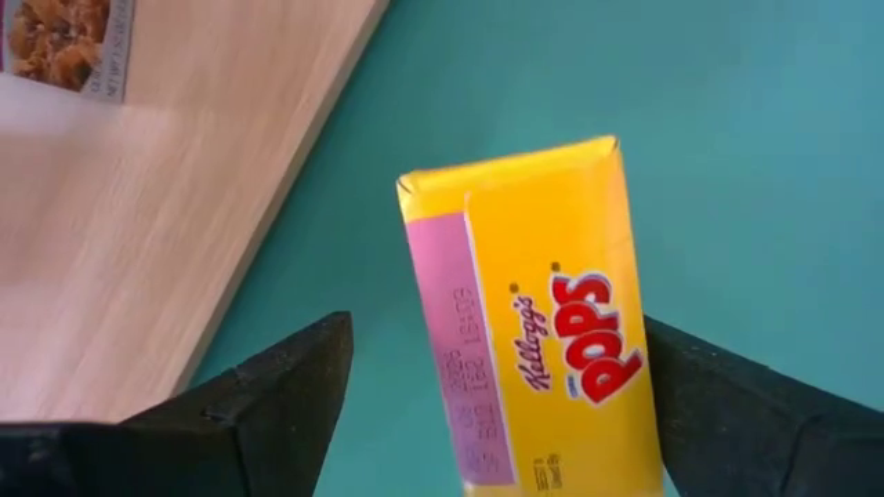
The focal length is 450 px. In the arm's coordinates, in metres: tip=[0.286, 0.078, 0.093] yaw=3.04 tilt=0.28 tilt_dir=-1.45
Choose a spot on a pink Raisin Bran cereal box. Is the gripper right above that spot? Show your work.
Pink Raisin Bran cereal box: pixel (65, 35)
Where the gripper would land: (487, 331)
Error right in the picture ~ -0.129 m
Error up in the picture ~ 0.086 m
Picture right, in the arm's axes = (cos(yaw), sin(yaw)) = (cos(3.04), sin(3.04)) = (-0.995, 0.101)
Picture up, in the arm's axes = (-sin(yaw), cos(yaw)) = (-0.101, -0.995)
Move = error right * picture right + error up * picture up = -0.129 * (-0.995, 0.101) + 0.086 * (-0.101, -0.995) = (0.120, -0.099) m
New position = tip + move = (0.286, 0.078) + (0.120, -0.099) = (0.406, -0.021) m
Distance to move = sqrt(0.120**2 + (-0.099)**2) = 0.156 m
Lined up (within 0.02 m)? 0.156 >= 0.02, so no
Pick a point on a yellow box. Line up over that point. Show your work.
Yellow box: pixel (520, 232)
Where the gripper would land: (487, 331)
Error right in the picture ~ 0.006 m
Error up in the picture ~ 0.025 m
Picture right, in the arm's axes = (cos(yaw), sin(yaw)) = (cos(3.04), sin(3.04)) = (-0.995, 0.101)
Picture up, in the arm's axes = (-sin(yaw), cos(yaw)) = (-0.101, -0.995)
Move = error right * picture right + error up * picture up = 0.006 * (-0.995, 0.101) + 0.025 * (-0.101, -0.995) = (-0.008, -0.024) m
New position = tip + move = (0.286, 0.078) + (-0.008, -0.024) = (0.278, 0.054) m
Distance to move = sqrt((-0.008)**2 + (-0.024)**2) = 0.025 m
Lined up to begin with (within 0.02 m)? 0.025 >= 0.02, so no
